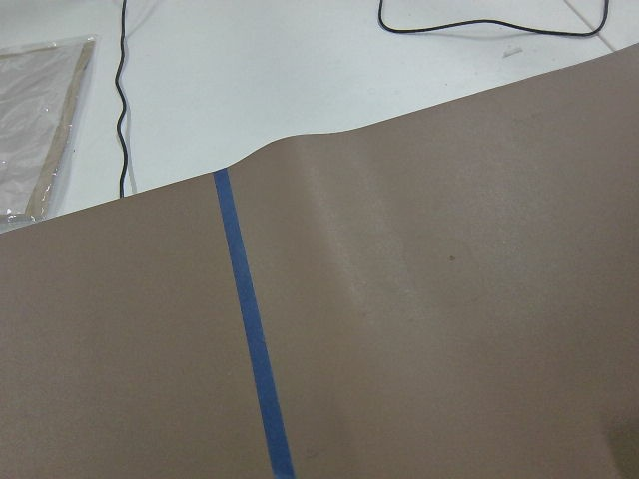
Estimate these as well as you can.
Identify the one closer to the camera: point (400, 386) or point (617, 151).
Point (400, 386) is closest.
How far does point (30, 360) lie from the point of view of this shot? (Unit: cm)
About 27.2 cm from the camera.
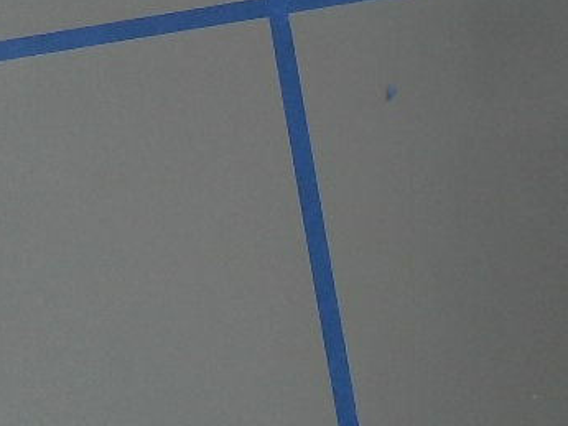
How far does point (331, 106) lie from the point of view of this shot? (Unit: cm)
About 37.8 cm from the camera.
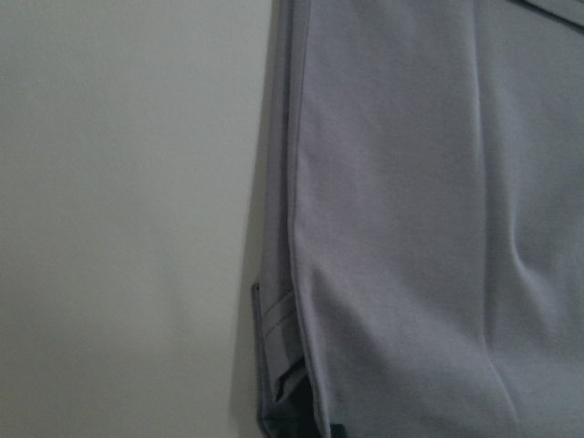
How far does point (45, 270) lie from the point of view of this shot? (Unit: cm)
About 15.6 cm from the camera.
